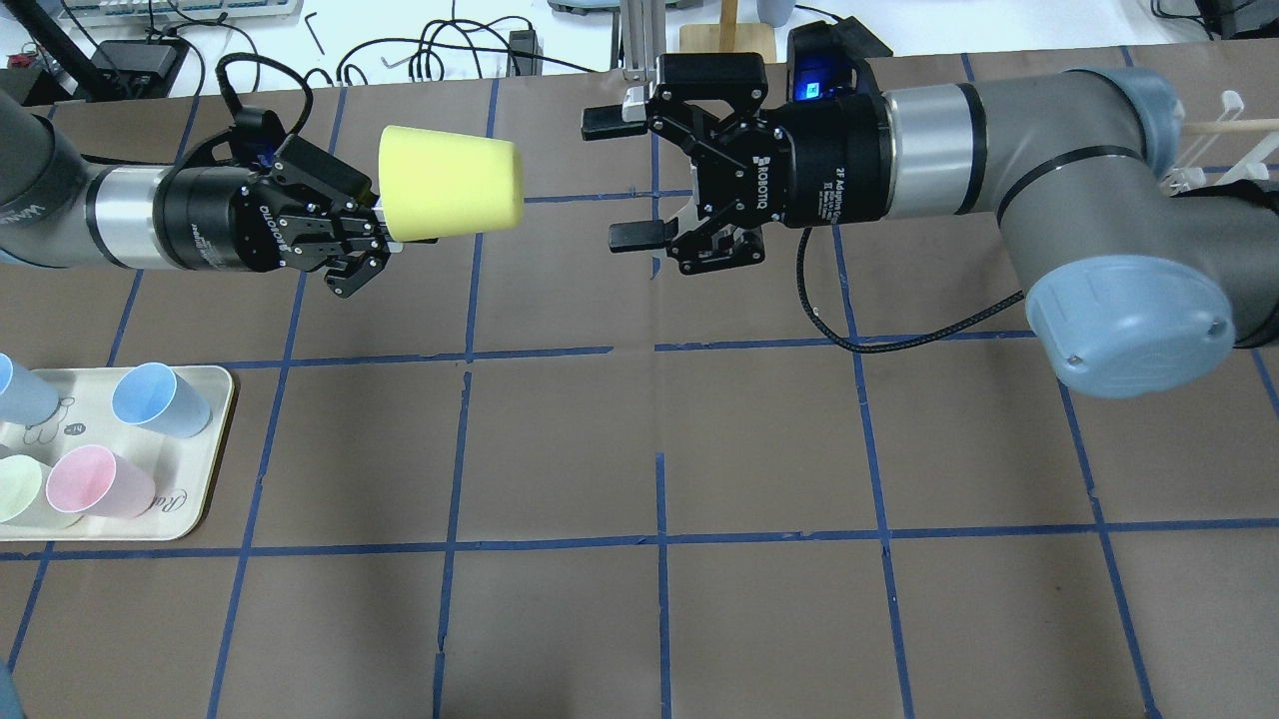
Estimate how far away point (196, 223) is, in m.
0.471
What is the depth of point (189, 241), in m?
0.476
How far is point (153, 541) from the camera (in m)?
0.812
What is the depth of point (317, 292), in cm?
94.5
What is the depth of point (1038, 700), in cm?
70.2
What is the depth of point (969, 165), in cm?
38.4
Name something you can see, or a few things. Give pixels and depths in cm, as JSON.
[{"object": "cream white plastic cup", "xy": [24, 497], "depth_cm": 77.3}, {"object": "beige plastic tray", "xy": [130, 452], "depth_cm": 86.5}, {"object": "pink plastic cup", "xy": [83, 478], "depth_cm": 80.5}]
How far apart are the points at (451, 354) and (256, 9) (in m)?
0.879
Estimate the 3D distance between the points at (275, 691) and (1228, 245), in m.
0.881
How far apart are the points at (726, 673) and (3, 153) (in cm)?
72.0
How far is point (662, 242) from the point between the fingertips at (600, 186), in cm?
5.7
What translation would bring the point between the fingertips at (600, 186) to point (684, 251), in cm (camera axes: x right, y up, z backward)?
5.6, -3.7, -2.8
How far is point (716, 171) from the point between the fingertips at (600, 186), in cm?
7.8
